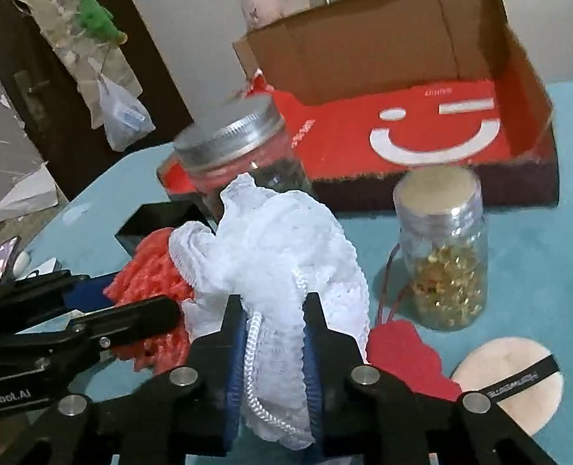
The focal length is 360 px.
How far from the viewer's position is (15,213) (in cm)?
99.9

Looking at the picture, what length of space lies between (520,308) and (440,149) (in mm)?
182

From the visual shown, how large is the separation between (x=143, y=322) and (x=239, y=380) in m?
0.088

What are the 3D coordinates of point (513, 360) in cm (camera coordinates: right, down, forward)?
(10.3, 5.9, 13.5)

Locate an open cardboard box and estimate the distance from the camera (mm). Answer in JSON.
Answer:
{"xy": [451, 30], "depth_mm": 358}

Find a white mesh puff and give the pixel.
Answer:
(274, 261)

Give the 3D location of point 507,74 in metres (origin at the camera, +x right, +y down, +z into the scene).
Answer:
(0.263, -0.181, 0.344)

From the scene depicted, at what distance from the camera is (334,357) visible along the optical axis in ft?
0.272

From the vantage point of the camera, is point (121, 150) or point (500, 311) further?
point (121, 150)

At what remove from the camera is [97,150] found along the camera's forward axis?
133.6 cm

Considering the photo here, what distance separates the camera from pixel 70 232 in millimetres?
520

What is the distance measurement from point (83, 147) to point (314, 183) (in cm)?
135.2

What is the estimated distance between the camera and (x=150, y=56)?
1.545 m

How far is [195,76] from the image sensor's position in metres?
1.627

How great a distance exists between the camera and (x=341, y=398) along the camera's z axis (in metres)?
0.071

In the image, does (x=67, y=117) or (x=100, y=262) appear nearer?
(x=100, y=262)

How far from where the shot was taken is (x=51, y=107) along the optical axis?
1.143m

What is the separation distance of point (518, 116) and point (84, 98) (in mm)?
1502

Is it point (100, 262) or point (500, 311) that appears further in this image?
point (100, 262)
